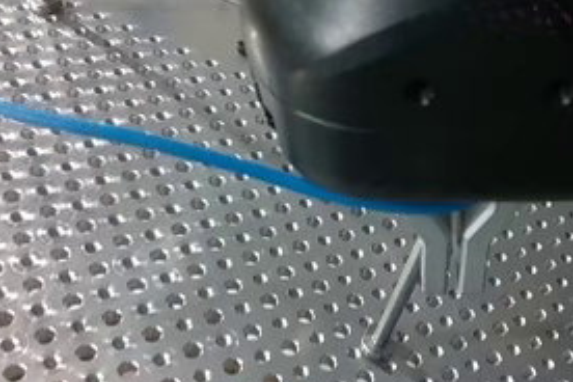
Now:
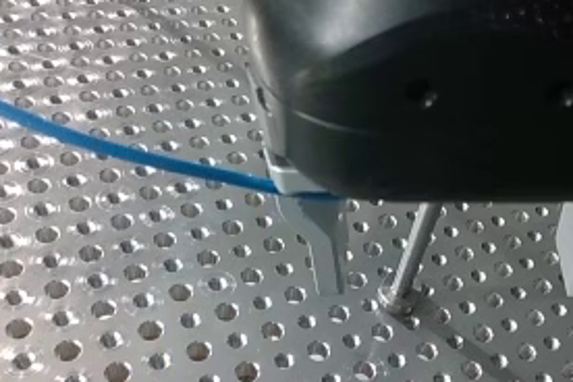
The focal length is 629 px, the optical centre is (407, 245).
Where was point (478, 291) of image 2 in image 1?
[446, 335]
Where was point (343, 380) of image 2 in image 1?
out of view
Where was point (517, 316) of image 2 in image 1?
[479, 357]
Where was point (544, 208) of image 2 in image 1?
[503, 254]
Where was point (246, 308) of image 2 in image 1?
[249, 361]
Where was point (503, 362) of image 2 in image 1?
out of view
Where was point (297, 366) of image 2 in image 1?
out of view
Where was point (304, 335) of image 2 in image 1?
out of view
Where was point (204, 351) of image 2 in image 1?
out of view
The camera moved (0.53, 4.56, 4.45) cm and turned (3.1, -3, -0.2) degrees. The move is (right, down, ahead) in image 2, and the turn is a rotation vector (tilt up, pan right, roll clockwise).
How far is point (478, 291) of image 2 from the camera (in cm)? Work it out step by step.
Same point in image 1: (446, 335)
Lens distortion: small
Corrected for the turn = (446, 335) rotated by (-3.1, 3, 0.2) degrees = (479, 371)
Parallax in y = 371 - 291 = 80 px
Pixels from centre = 371 - 245 = 126 px
Depth = (focal length · move down - pixels from centre · move ahead) / parallax = (629 · 4.56 - 126 · 4.45) / 80 = (2868.24 - 560.7) / 80 = 2307.54 / 80 = 28.8 cm
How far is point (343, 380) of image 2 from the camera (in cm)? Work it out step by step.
Same point in image 1: out of view, so can't triangulate
Estimated depth ≈ 24.1 cm
